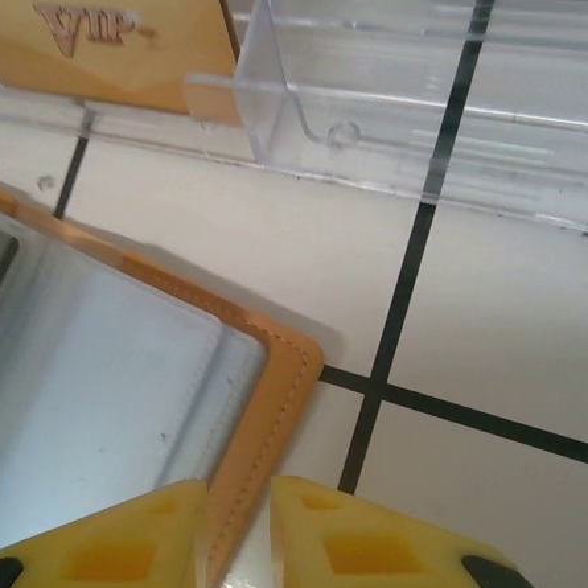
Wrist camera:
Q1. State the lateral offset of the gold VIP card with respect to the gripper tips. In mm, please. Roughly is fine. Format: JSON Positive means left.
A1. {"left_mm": 32}

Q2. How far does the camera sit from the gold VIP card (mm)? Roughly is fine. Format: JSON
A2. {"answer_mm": 126}

